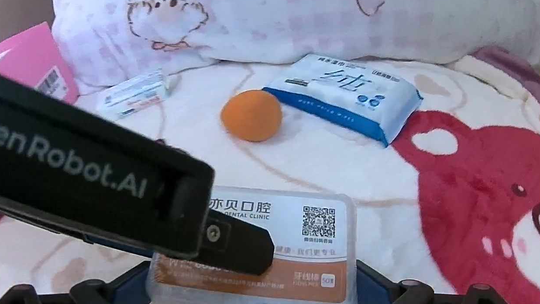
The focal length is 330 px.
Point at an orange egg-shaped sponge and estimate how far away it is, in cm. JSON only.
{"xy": [251, 116], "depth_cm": 23.4}
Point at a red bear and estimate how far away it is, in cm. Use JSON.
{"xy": [508, 217], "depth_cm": 16.1}
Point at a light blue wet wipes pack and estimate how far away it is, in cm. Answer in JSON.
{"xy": [367, 100], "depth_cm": 22.9}
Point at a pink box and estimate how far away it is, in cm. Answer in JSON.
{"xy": [28, 57], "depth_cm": 26.5}
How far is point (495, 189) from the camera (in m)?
0.18
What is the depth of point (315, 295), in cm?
11.5
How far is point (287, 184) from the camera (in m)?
0.22
